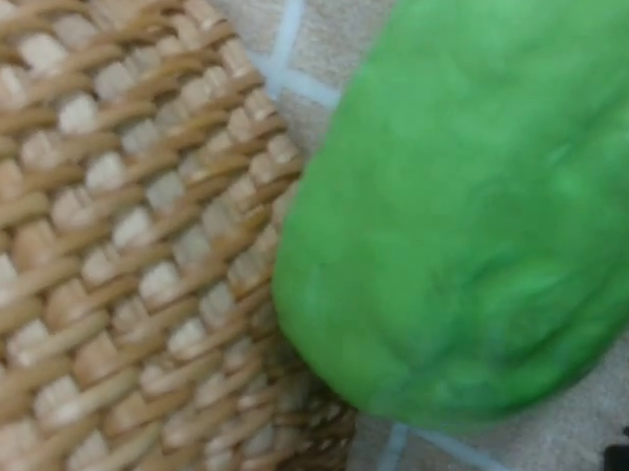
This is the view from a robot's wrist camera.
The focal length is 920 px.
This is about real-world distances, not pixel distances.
Q: distance pixel 295,88 and pixel 445,453
Roughly is fine.
A: It's about 7 cm.
Q: distance pixel 430,451 and pixel 585,407
Roughly is fine.
A: It's about 3 cm.
Q: Camera-to-pixel 585,407 range? Roughly is fine.
A: 14 cm.
Q: Could you estimate how far pixel 295,88 is from the camera? Roughly is fine.
A: The camera is 15 cm from pixel 295,88.
Q: I want to know how far pixel 516,443 is from the camera. Roughly is fine.
A: The depth is 14 cm.
Q: how far away is pixel 445,453 from the camera in this shot
Roughly is fine.
A: Approximately 15 cm.
